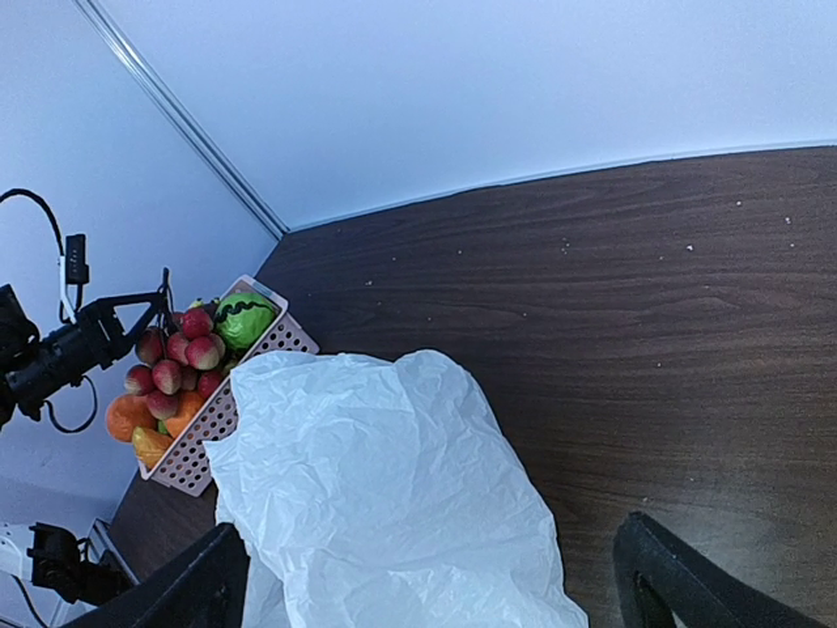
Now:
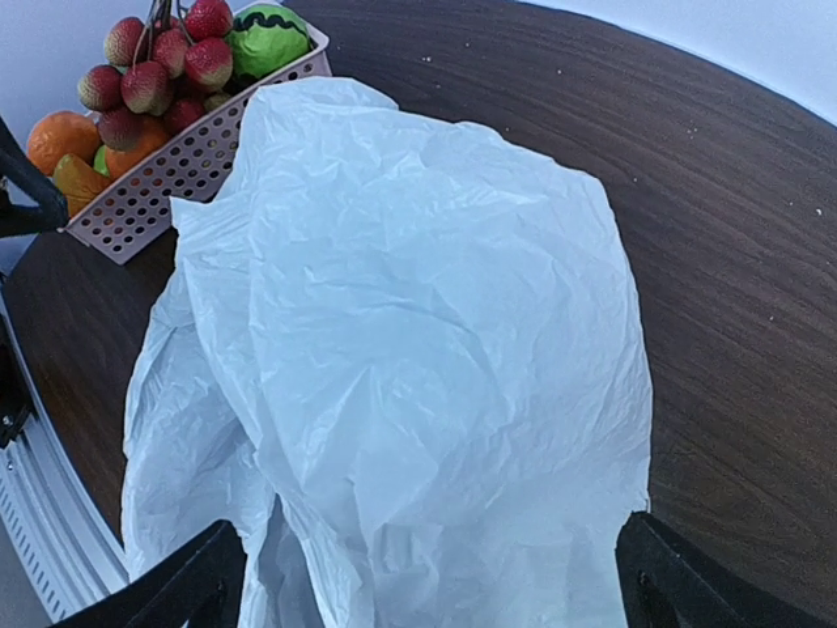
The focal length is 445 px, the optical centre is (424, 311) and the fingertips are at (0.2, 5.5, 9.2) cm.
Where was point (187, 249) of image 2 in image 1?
[214, 465]
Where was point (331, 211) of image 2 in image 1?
[272, 429]
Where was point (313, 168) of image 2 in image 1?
[260, 410]
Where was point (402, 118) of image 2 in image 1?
[295, 370]
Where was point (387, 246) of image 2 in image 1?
[299, 439]
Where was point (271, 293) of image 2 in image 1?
[249, 475]
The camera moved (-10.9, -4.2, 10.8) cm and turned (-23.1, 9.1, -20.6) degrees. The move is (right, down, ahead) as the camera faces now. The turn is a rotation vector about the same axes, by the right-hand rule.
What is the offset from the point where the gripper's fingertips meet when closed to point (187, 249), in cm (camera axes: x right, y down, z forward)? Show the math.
Match in image 1: (214, 465)
Lens distortion: too large to triangulate
Estimated depth ~ 14.3 cm
Right of the camera ~ -8.5 cm
Down from the camera ~ -2.2 cm
From the fingertips = (right, down, depth) - fingertips = (-8.5, -2.2, 14.3) - (0.2, 5.5, 9.2) = (-8.7, -7.7, 5.1) cm
Between the fingers? no
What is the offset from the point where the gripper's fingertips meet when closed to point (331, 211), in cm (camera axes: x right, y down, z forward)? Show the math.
Match in image 1: (272, 429)
Lens distortion: too large to triangulate
Estimated depth ~ 13.8 cm
Right of the camera ~ -3.0 cm
Down from the camera ~ -3.2 cm
From the fingertips = (right, down, depth) - fingertips = (-3.0, -3.2, 13.8) - (0.2, 5.5, 9.2) = (-3.2, -8.7, 4.6) cm
Between the fingers? no
